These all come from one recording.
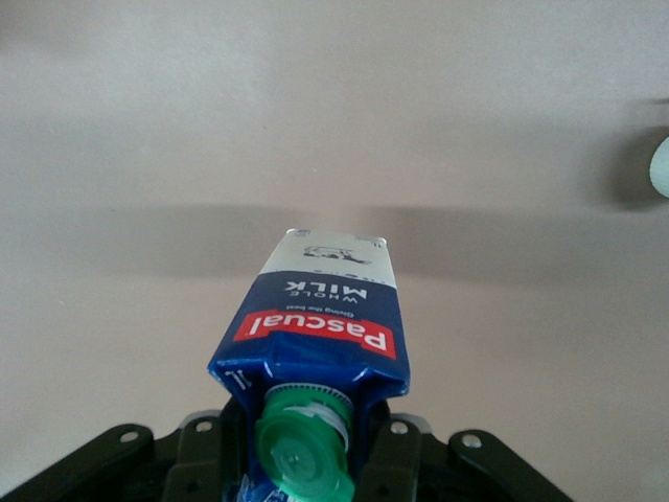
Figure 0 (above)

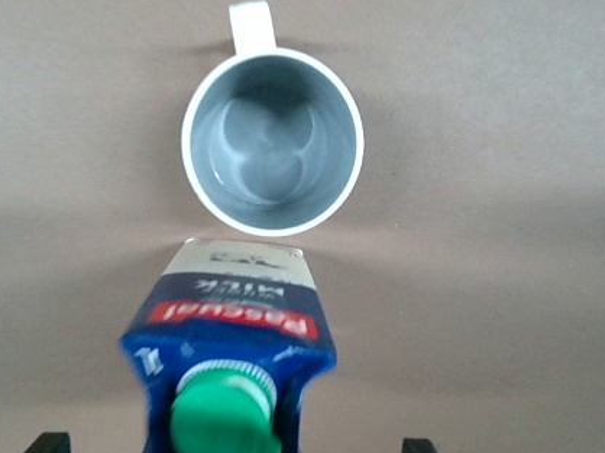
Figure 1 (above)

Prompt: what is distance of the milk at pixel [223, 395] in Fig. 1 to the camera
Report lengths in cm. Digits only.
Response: 16.1

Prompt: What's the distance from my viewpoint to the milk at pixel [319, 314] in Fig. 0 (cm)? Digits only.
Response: 14.6

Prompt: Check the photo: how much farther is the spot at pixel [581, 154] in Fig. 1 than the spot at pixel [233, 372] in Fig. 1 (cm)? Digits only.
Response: 19.3

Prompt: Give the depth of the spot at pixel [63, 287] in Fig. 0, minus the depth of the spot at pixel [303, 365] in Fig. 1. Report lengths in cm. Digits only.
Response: 33.1

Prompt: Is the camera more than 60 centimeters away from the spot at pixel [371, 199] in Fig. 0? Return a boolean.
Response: False

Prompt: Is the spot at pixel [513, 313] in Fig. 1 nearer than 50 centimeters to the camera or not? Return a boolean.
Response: True

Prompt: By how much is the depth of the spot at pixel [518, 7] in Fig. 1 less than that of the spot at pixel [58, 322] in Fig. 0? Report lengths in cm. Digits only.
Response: 17.9

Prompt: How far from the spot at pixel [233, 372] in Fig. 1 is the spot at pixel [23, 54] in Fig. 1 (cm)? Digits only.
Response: 26.2

